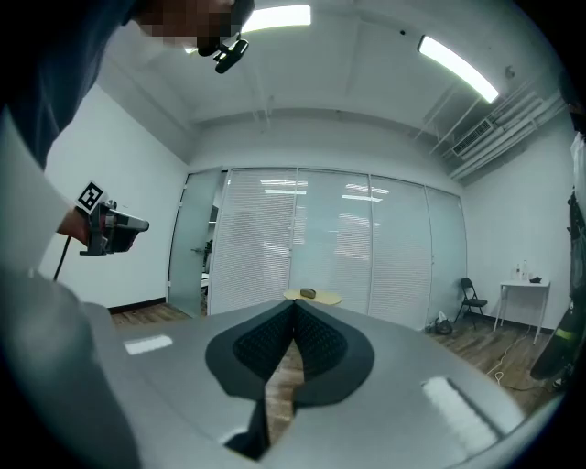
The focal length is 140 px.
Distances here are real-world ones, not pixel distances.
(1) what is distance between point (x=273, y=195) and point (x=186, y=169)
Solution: About 1.8 m
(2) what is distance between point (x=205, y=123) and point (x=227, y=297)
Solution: About 3.2 m
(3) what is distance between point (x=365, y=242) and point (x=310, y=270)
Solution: About 0.8 m
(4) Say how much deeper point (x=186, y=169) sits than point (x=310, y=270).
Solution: About 0.4 m
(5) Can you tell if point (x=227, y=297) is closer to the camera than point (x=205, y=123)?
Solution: Yes
